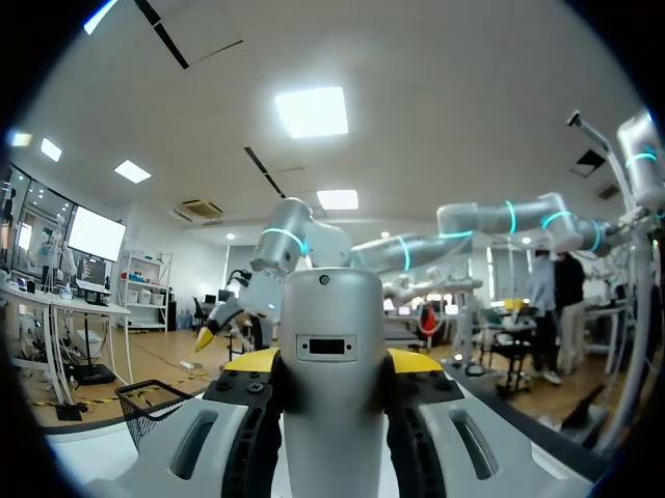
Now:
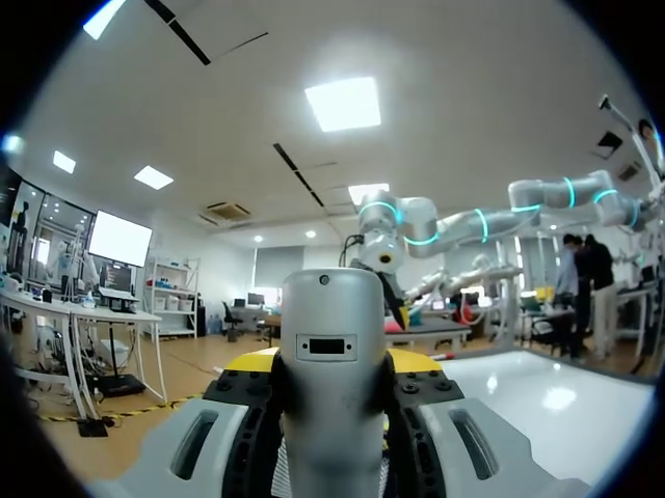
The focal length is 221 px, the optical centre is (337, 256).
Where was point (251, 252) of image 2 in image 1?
[223, 249]
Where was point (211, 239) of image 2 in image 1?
[184, 234]
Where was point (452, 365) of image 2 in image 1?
hidden
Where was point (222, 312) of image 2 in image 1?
[193, 308]
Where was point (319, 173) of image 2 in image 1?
[288, 177]
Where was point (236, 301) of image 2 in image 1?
[207, 297]
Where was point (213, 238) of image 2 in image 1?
[186, 233]
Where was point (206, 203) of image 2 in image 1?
[181, 199]
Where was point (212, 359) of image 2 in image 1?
[181, 353]
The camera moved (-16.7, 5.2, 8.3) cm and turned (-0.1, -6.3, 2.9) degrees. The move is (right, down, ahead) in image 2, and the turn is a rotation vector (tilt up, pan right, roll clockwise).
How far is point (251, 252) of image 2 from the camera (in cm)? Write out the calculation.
Same point in image 1: (223, 249)
Lens distortion: too large to triangulate
Depth by eye ~ 595.9 cm
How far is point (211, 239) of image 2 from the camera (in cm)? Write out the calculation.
Same point in image 1: (184, 234)
Lens distortion: too large to triangulate
Depth by eye ~ 479.0 cm
